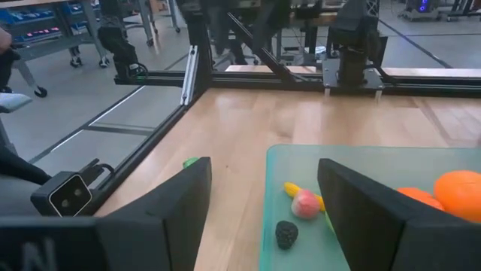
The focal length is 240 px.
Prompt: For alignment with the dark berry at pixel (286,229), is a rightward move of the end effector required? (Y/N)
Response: Y.

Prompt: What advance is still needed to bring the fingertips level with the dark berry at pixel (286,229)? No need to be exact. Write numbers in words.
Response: Ten centimetres.

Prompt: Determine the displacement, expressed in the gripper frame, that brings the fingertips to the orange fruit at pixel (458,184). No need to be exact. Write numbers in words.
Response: Right: twenty-one centimetres, down: eight centimetres, forward: twelve centimetres.

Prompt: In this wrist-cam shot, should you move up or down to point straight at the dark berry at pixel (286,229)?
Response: Down.

